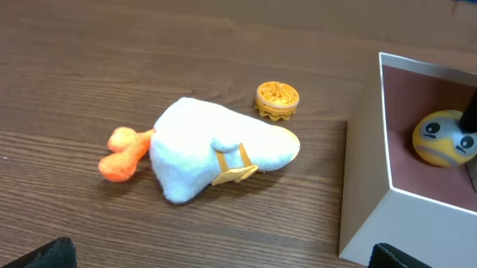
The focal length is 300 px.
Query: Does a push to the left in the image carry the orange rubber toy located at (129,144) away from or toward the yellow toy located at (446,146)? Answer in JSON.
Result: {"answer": "away from"}
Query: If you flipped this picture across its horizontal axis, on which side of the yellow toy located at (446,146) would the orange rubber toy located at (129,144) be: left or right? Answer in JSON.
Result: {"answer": "left"}
